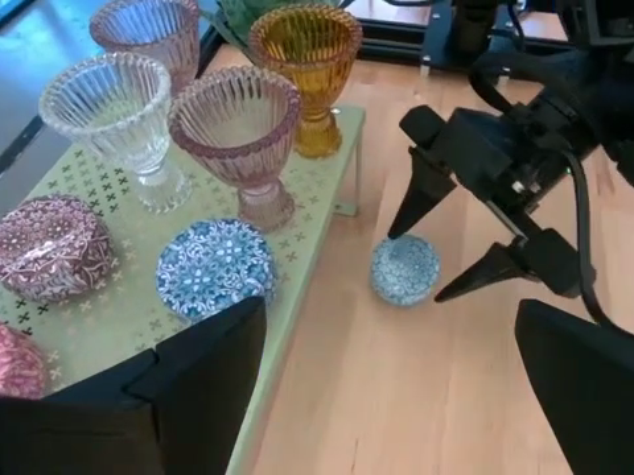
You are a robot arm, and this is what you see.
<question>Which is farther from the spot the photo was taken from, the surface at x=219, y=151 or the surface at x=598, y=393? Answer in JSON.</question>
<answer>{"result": "surface at x=219, y=151"}</answer>
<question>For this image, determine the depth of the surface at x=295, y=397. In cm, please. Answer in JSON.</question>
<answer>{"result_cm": 35.7}</answer>
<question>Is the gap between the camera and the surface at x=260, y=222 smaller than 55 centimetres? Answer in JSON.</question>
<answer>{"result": true}</answer>
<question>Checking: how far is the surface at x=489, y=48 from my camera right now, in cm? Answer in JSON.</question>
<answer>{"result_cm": 56.4}</answer>
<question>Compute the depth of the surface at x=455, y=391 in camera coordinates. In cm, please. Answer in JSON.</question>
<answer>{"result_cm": 34.9}</answer>
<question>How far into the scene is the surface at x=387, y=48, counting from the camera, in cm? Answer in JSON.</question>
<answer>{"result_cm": 59.2}</answer>
